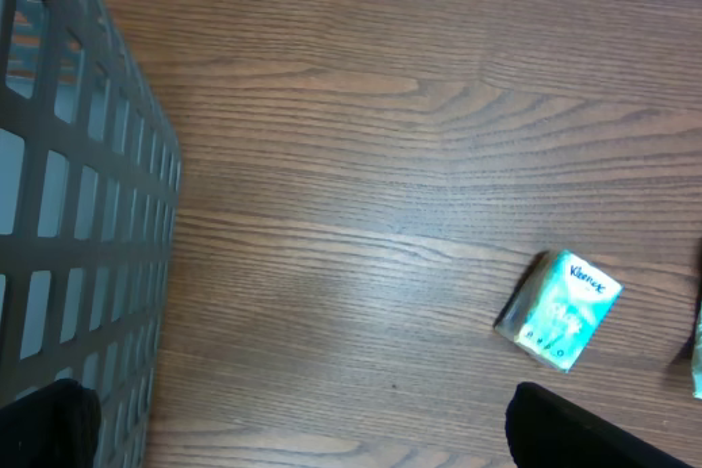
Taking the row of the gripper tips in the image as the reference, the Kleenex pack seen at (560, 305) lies above it.
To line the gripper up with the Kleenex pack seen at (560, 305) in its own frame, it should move 18.4 cm right and 10.0 cm down.
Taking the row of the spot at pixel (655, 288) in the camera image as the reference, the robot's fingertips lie below it.
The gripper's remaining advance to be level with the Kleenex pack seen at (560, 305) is 18.6 cm.
